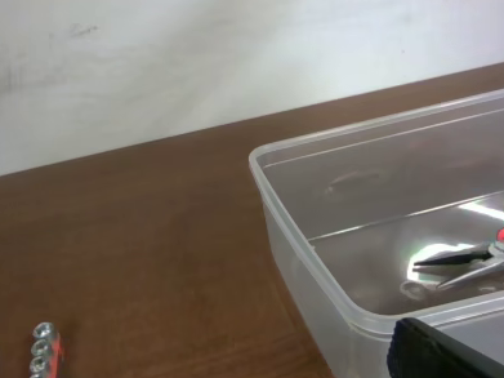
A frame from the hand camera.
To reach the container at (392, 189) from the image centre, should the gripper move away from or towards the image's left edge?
Away from.
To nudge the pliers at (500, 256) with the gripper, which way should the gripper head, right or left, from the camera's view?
Right.
